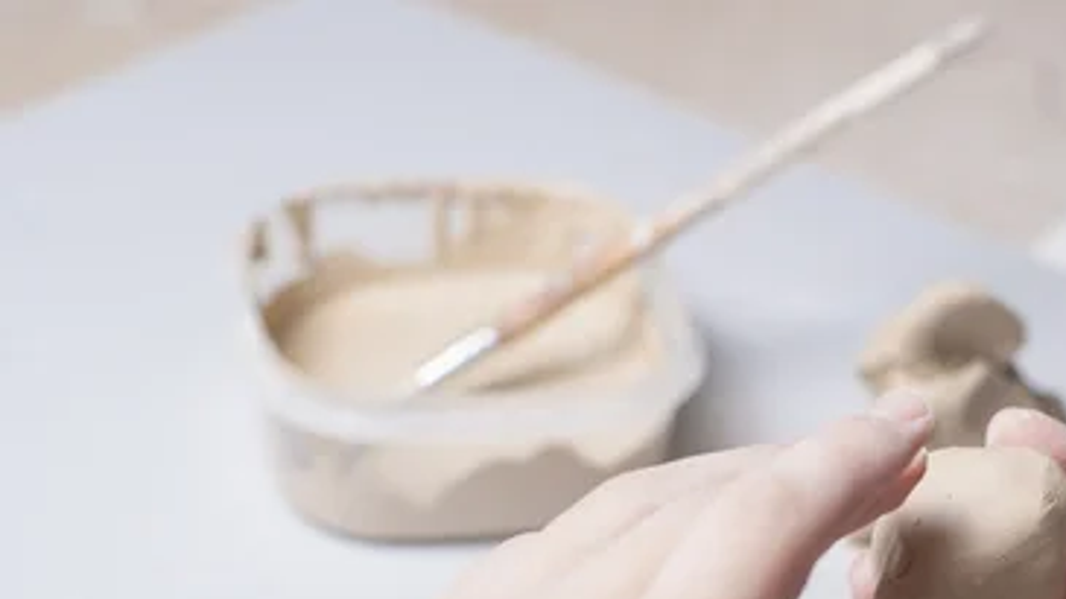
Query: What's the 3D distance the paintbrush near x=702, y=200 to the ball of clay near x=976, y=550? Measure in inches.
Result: 8.1 inches
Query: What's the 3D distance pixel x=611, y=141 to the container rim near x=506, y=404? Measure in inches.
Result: 7.2 inches
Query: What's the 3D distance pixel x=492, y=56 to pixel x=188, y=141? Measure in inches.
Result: 4.0 inches
